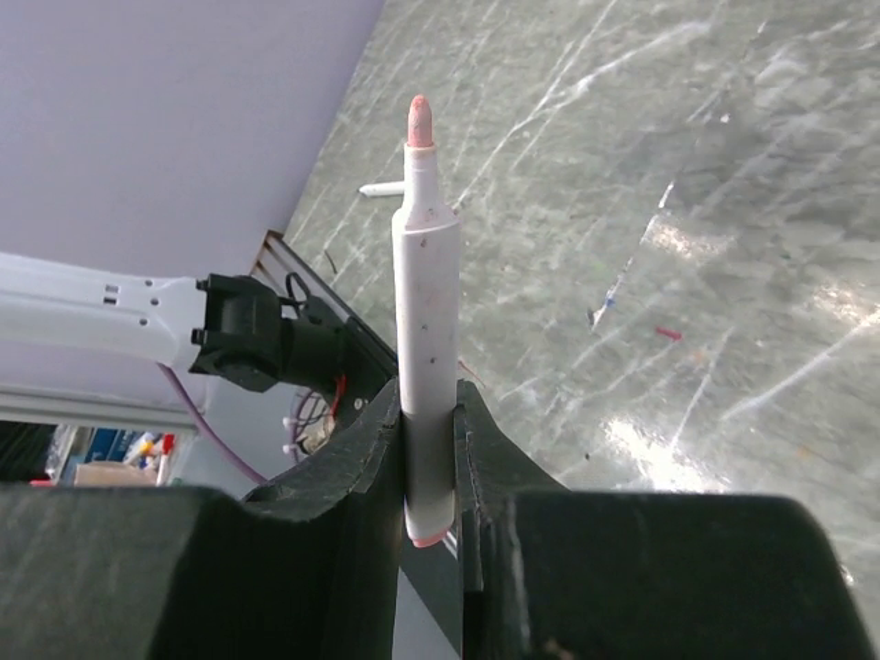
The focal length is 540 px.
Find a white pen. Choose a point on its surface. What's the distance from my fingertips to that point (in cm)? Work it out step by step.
Where the fingertips would meet: at (431, 394), depth ≈ 14.9 cm
White pen: at (426, 227), depth ≈ 9.8 cm
Forward = object depth - fingertip depth = 9.8 - 14.9 = -5.1 cm
Right of the fingertips ≈ 0.1 cm
Down from the fingertips ≈ -3.7 cm
Straight-line distance = √(forward² + right² + down²) = √((-5.1)² + 0.1² + (-3.7)²) = 6.3 cm
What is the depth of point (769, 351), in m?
0.269
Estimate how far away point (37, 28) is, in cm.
53.4
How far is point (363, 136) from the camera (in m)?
0.630
